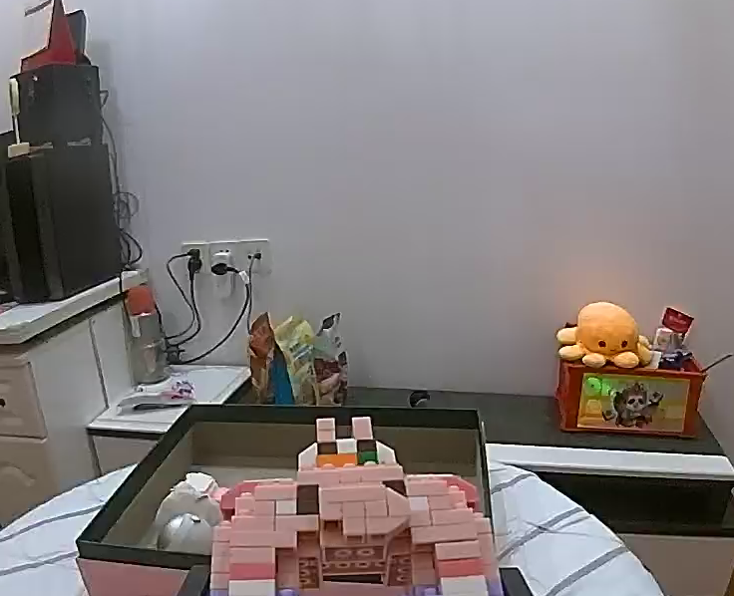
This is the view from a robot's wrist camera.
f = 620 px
point x=428, y=347 z distance from camera: 5.1 feet.
camera-to-point x=604, y=371 distance: 4.1 feet.
more distant of point x=227, y=276 / point x=491, y=74: Point x=227, y=276.
sensor-to-point x=657, y=198 distance: 4.4 feet.
distant one of point x=480, y=154, point x=542, y=447: Point x=480, y=154.
true distance point x=604, y=371 to point x=227, y=276: 3.1 feet.
